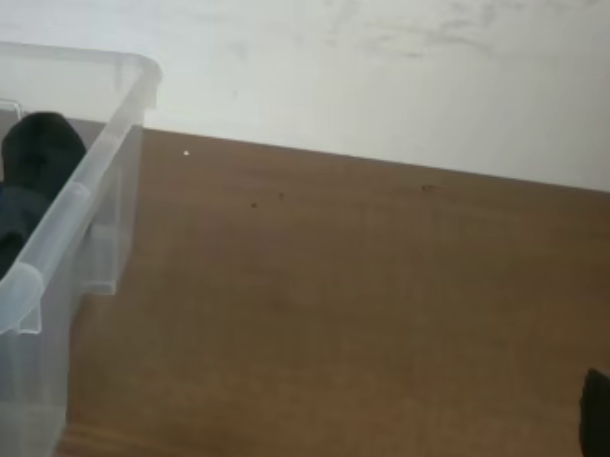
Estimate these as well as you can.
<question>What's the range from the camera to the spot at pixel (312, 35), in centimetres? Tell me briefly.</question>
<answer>The camera is separated from the spot at pixel (312, 35) by 57.2 centimetres.</answer>
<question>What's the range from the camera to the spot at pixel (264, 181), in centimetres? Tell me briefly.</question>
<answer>The camera is separated from the spot at pixel (264, 181) by 55.5 centimetres.</answer>
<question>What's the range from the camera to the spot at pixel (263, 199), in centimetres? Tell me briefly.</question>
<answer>The camera is separated from the spot at pixel (263, 199) by 52.7 centimetres.</answer>
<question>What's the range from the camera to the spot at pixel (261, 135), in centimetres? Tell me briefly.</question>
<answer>The camera is separated from the spot at pixel (261, 135) by 62.7 centimetres.</answer>
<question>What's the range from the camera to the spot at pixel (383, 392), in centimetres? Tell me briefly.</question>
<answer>The camera is separated from the spot at pixel (383, 392) by 35.0 centimetres.</answer>
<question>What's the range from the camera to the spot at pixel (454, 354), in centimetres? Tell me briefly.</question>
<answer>The camera is separated from the spot at pixel (454, 354) by 38.8 centimetres.</answer>
